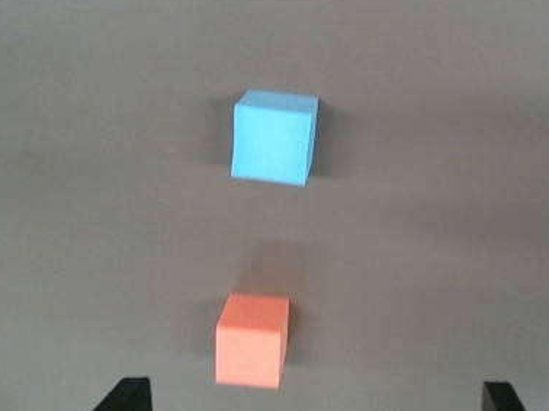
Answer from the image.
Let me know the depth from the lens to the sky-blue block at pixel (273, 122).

About 0.444 metres

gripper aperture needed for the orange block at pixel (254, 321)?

About 0.064 metres

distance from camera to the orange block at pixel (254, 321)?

About 0.531 metres

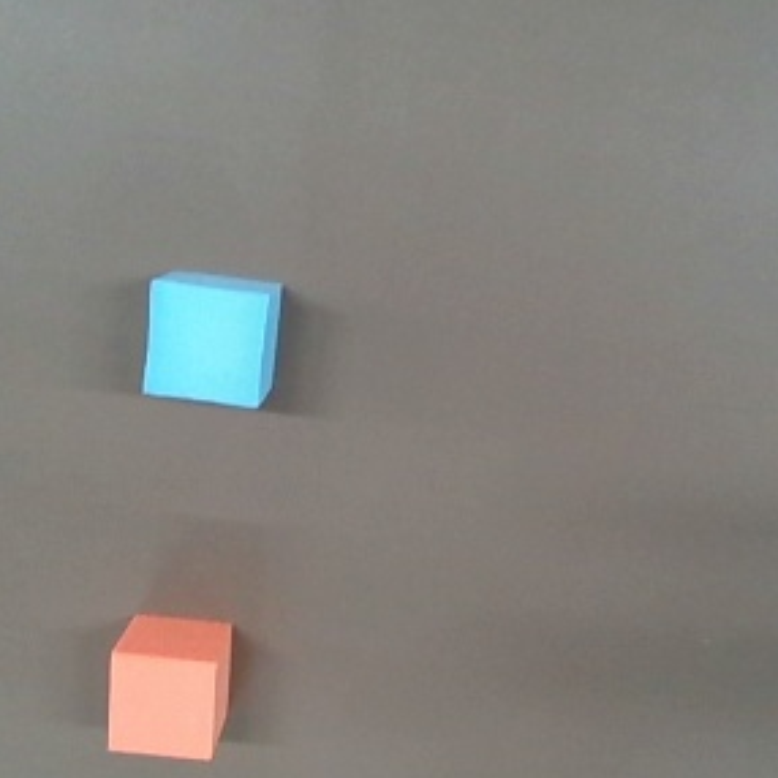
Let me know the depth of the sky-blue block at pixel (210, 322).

About 0.541 metres

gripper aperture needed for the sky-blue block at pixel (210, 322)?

About 0.065 metres

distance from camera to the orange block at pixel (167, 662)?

About 0.595 metres

